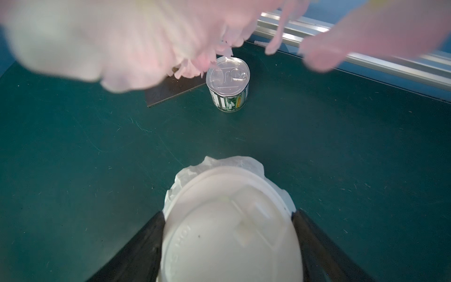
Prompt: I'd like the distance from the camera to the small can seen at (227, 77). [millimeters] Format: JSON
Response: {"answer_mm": 279}

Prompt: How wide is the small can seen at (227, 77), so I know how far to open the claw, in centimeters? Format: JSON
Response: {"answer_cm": 7.3}

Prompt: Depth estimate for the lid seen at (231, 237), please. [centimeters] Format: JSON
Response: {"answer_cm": 8.2}

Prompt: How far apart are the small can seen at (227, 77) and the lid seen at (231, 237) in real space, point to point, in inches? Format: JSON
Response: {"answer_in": 9.6}

